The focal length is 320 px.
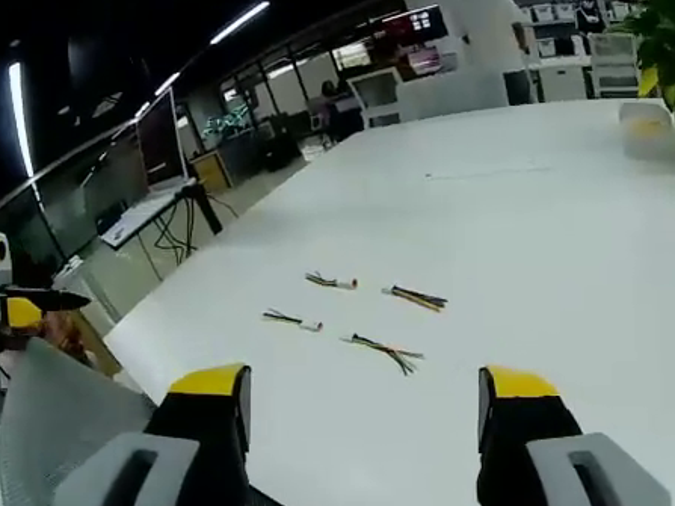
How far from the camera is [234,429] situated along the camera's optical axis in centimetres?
7.3

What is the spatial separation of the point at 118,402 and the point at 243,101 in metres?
5.928

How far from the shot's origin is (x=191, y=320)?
0.469 m

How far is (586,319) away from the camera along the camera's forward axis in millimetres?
219

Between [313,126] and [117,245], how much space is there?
4935mm

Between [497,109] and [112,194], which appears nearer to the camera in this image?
[497,109]

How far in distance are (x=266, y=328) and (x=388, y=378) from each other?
0.184 meters

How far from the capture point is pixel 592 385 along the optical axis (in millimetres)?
171

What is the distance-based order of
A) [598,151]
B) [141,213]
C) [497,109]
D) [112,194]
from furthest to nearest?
[112,194], [497,109], [141,213], [598,151]

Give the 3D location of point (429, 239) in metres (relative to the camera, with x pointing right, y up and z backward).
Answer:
(0.127, 0.018, -0.429)

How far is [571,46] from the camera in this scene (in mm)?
3394

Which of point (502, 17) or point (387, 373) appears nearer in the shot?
point (387, 373)

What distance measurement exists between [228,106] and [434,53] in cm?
396.9

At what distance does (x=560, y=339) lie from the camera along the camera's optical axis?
219 mm

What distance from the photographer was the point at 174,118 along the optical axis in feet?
2.190

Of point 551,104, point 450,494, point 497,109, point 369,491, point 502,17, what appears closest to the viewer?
point 450,494

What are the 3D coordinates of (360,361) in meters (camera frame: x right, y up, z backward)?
(0.021, -0.105, -0.296)

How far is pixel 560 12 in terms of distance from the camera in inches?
123.76

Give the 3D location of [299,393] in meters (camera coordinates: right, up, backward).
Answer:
(-0.038, -0.136, -0.286)

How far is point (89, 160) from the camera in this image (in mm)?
4442

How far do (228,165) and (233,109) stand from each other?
1.257m

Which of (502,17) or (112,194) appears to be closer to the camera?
(502,17)

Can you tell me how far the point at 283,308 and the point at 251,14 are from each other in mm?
4949
